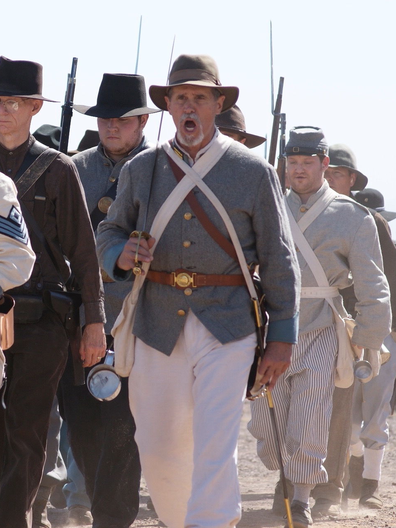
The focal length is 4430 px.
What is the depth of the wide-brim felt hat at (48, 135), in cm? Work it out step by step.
Edges: (32, 134), (61, 134)
Real span ≈ 12.7 cm
Span in pixels = 61 - 32 = 29 px
Depth = focal length * real span / span in pixels = 4430 * 12.7 / 29 = 1940.0 cm
